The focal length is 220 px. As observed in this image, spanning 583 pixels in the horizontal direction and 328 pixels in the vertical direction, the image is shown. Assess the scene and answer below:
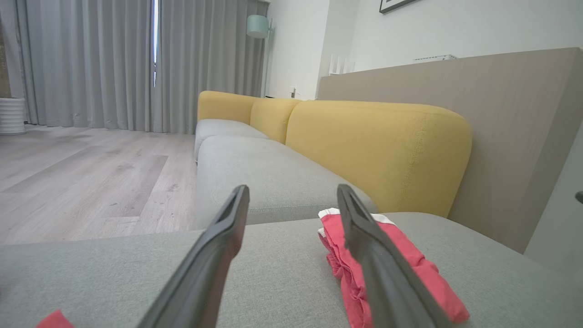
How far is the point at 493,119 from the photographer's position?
765mm

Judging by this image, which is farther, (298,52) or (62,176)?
(298,52)

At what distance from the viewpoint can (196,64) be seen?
3.112m

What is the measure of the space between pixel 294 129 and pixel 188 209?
85.3 cm

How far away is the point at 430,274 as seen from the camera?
266 mm

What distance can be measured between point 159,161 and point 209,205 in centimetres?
158.5

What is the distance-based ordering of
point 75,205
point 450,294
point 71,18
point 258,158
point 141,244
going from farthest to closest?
point 71,18, point 75,205, point 258,158, point 141,244, point 450,294

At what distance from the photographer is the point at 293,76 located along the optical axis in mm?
2350

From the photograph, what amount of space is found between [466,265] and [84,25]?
13.259 feet

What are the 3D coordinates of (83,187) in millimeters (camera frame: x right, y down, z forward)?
(-1220, 75, 1262)

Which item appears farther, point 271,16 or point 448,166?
point 271,16

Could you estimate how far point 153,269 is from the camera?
0.279 meters

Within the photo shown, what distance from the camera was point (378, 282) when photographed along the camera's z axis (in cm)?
6.7

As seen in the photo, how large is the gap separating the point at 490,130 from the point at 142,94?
11.899 ft

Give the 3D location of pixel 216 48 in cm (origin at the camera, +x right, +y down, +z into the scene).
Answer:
(-107.5, -180.6, 314.5)

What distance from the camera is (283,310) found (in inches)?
9.52

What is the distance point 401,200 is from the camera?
762 mm

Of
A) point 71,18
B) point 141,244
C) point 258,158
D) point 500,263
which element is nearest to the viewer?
point 141,244

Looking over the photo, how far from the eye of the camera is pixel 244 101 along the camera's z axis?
2658 millimetres

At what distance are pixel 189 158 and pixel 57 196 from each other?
1061 millimetres

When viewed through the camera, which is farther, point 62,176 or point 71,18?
point 71,18

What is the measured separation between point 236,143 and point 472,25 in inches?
52.74

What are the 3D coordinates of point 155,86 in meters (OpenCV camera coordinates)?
(-1.867, -1.201, 3.004)
